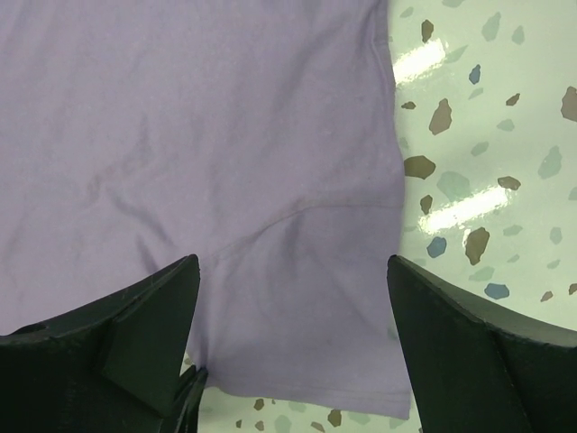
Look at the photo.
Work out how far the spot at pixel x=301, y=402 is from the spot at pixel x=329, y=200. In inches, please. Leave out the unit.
7.0
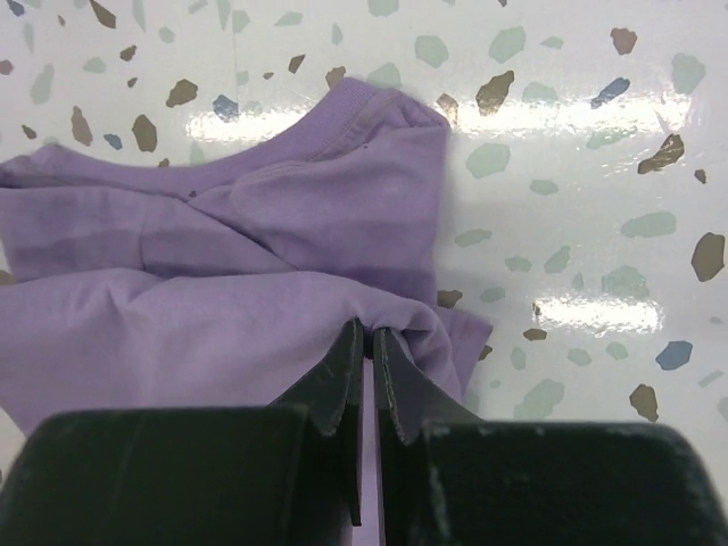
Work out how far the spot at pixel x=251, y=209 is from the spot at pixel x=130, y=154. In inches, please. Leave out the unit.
3.3
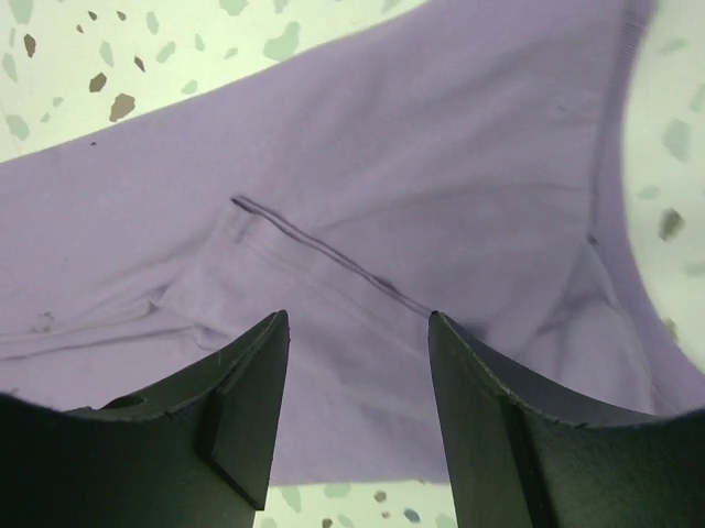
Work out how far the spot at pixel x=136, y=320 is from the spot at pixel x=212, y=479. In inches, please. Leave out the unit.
9.0
